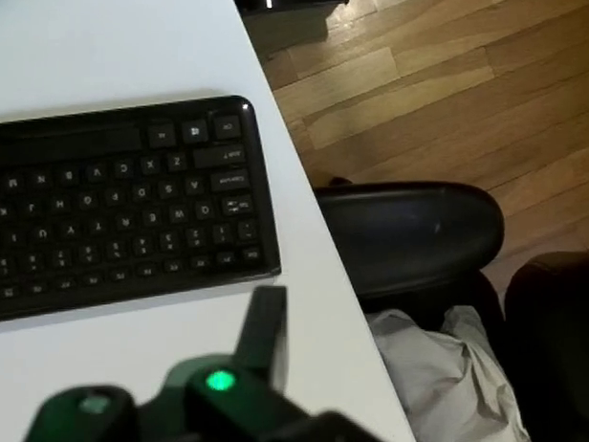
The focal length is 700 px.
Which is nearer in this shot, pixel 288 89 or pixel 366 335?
pixel 366 335

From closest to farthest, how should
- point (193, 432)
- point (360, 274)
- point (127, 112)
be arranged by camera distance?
point (193, 432) < point (127, 112) < point (360, 274)

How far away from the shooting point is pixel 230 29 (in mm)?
539

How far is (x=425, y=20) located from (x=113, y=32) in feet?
2.843

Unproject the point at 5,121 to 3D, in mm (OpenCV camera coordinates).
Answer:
(-207, -71, 522)

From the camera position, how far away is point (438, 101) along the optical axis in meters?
1.287

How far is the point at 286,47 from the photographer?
4.106ft

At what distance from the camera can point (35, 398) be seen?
0.528 m

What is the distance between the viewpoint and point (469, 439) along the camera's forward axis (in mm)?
729

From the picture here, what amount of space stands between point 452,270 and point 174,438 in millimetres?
538

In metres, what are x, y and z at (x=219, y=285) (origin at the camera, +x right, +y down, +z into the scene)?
(-0.055, 0.048, 0.523)

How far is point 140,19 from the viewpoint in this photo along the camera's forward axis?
53.1 cm

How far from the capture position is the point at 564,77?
131.0 centimetres

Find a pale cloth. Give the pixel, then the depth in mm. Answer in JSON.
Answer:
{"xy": [449, 382], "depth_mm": 732}

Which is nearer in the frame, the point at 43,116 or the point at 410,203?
the point at 43,116

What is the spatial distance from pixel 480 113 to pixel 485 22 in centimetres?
16.7

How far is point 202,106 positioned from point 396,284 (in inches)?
9.04

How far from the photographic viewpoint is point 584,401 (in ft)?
2.190
